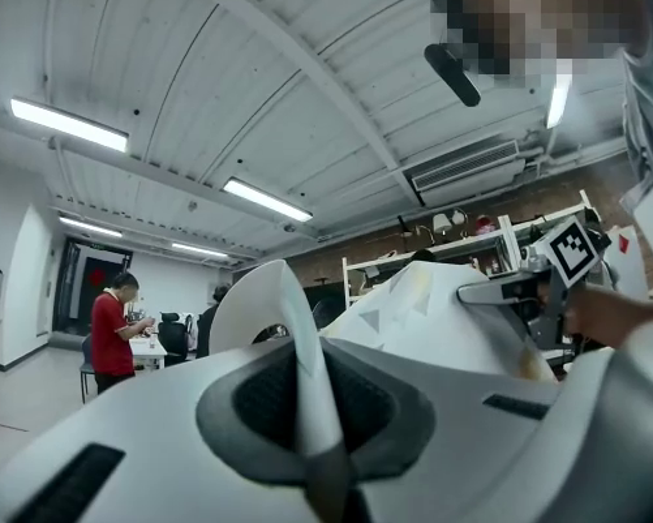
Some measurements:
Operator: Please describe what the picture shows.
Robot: The picture shows a wide-angle indoor view of a workspace with a pale curved device in the foreground, a hand near a black-and-white square marker on the right, shelves along a brown wall, and people in the background.
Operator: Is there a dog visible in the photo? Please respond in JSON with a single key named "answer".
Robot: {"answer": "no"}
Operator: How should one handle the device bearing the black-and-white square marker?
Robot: It should be held by its body or grip, taking care not to cover or scratch the marker.
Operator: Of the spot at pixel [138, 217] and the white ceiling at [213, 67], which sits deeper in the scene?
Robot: spot at pixel [138, 217]
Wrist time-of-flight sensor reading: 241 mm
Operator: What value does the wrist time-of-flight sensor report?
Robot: It reports 241 mm.
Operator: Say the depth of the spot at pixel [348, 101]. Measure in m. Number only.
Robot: 1.18
